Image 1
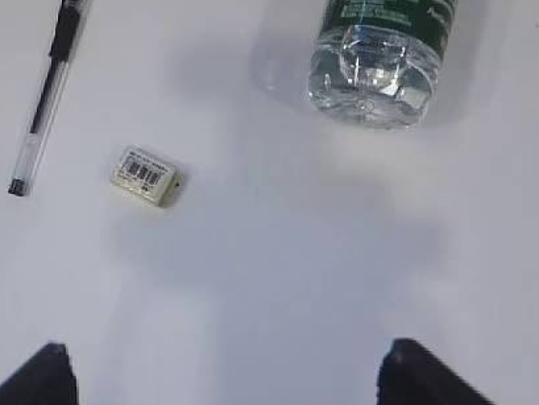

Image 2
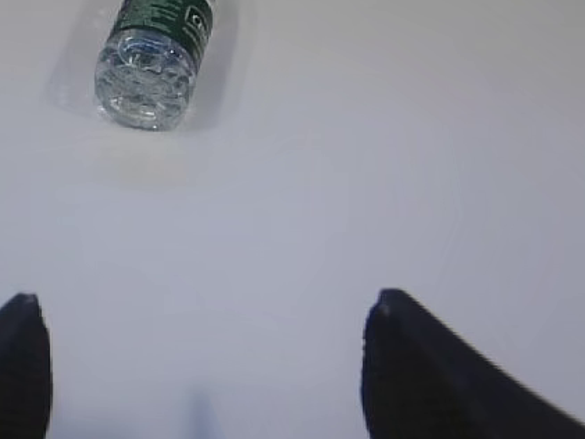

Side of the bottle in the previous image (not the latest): right.
